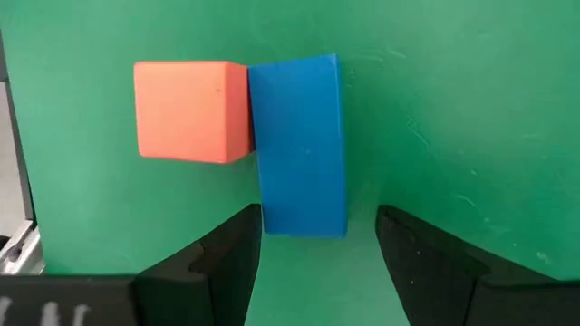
- For someone standing behind the camera and facing the same way, is the blue block located at (299, 146) to their left or right of the red cube located at (191, 111)?
- right
- Would the claim 'the red cube located at (191, 111) sits to the left of the blue block located at (299, 146) from the camera's view' be accurate?
- yes
